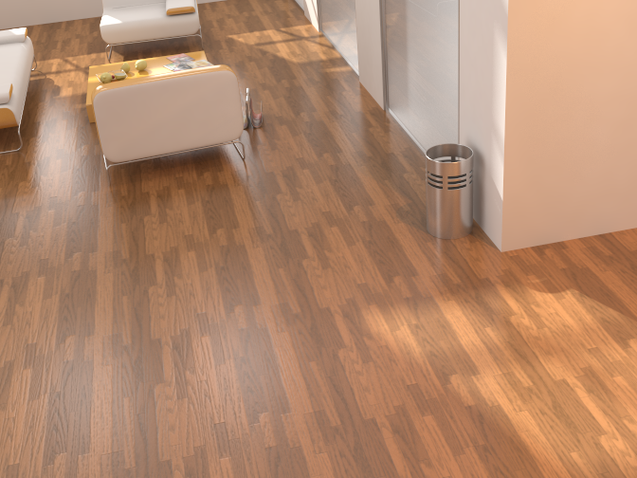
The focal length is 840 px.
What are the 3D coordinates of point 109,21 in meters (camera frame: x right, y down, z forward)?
(-1.95, -2.02, 7.70)

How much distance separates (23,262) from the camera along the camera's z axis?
462 centimetres

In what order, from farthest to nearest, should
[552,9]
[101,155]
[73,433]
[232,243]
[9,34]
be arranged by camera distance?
[9,34], [101,155], [232,243], [552,9], [73,433]

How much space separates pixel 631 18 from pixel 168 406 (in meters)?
2.71

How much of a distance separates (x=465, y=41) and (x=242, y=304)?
1.76 metres

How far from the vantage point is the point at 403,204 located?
16.0 ft

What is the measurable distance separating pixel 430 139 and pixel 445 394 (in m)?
2.20

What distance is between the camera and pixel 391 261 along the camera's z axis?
4.35 meters

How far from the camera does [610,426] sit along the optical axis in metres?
3.22

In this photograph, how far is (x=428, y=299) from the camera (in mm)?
4026

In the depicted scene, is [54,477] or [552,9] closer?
[54,477]

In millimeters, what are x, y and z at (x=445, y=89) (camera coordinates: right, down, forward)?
(727, -859, 4808)

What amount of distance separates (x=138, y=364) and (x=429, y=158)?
178 centimetres

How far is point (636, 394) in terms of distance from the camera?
11.0ft

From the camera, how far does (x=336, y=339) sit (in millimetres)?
3807

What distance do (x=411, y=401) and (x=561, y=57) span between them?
1.74 metres

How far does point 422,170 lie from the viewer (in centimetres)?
525

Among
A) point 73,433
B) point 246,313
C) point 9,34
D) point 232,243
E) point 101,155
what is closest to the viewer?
point 73,433

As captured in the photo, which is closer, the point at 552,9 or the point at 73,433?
the point at 73,433

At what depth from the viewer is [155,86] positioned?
5.13 meters

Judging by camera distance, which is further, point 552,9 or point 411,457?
point 552,9

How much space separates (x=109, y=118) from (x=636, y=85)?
3.02 meters

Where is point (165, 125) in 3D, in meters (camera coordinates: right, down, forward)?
(-0.97, -0.71, 5.26)
